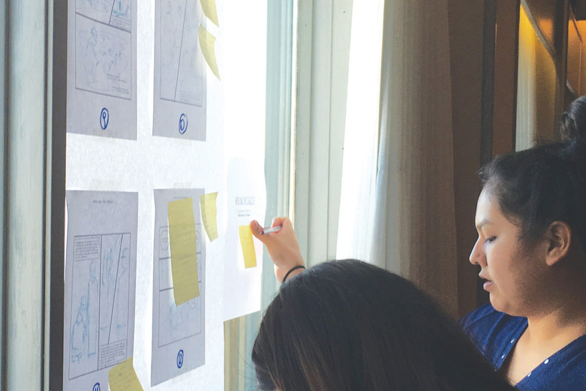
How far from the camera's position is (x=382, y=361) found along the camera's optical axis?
103cm

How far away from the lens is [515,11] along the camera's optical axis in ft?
11.1

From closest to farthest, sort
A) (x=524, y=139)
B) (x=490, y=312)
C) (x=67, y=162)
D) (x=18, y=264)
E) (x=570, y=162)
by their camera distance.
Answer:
(x=18, y=264), (x=67, y=162), (x=570, y=162), (x=490, y=312), (x=524, y=139)

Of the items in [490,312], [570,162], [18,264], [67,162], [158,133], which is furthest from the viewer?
[490,312]

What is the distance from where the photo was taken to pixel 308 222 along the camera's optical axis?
2.16 meters

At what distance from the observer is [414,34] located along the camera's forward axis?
1988 millimetres

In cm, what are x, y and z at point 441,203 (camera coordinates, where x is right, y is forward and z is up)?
(36, 229, -2)

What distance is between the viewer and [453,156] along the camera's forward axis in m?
2.62

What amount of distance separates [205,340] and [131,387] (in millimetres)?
294

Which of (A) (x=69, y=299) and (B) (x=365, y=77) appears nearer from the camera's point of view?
(A) (x=69, y=299)

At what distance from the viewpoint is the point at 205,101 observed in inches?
57.6

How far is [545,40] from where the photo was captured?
197 inches

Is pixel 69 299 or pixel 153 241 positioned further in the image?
pixel 153 241

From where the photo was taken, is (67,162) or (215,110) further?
(215,110)

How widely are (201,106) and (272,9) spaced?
1.95 feet

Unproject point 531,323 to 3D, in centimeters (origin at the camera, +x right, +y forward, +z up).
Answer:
(45, 175, -24)

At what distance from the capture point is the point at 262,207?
1811mm

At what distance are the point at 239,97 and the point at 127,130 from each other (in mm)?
535

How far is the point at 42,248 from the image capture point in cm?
84

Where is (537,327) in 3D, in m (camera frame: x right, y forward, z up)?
(0.45, 1.72, -0.24)

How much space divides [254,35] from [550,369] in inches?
32.5

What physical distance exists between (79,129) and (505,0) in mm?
2275

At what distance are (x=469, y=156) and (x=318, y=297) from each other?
1876 millimetres
